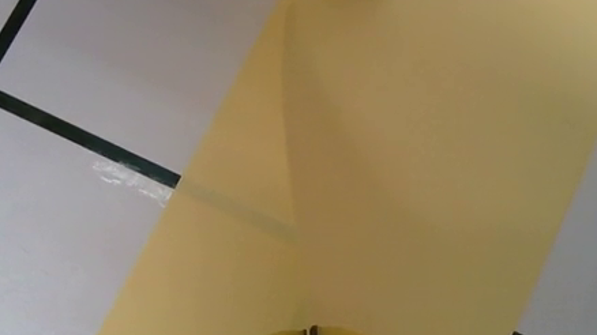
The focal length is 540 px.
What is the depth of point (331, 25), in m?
0.149
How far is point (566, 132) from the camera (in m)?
0.154
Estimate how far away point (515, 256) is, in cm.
14.8
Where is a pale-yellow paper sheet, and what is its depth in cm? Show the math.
Position in the image: (376, 187)
Edge pixels: (263, 33), (574, 188)
Apparent span = √((574 − 263)² + (188 − 33)²) = 347 px
Actual span ≈ 9.8 cm
Distance from the camera = focal length × actual span / apparent span = 540 × 9.8 / 347 = 15.3 cm
